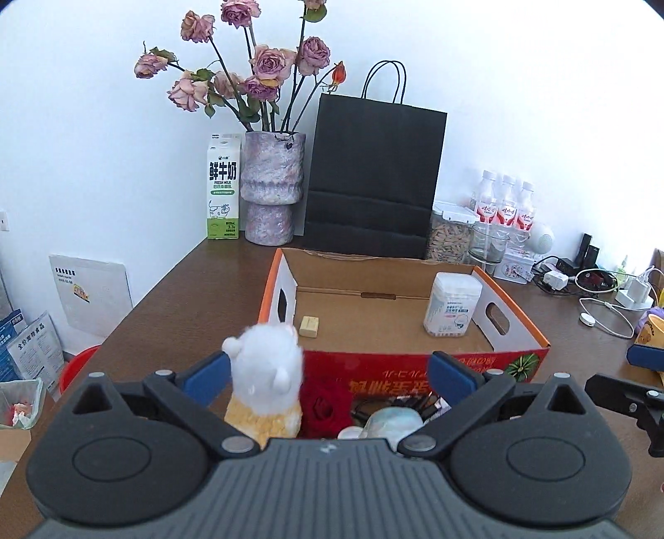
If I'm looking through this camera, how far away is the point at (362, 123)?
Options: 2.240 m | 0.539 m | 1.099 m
0.539 m
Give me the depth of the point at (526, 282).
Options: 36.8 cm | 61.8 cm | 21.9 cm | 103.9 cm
61.8 cm
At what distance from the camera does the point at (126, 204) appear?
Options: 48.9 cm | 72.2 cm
72.2 cm
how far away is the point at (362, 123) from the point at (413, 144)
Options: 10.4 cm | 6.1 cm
10.4 cm
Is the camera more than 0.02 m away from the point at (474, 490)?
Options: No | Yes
Yes
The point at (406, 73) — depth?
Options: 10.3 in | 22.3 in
22.3 in
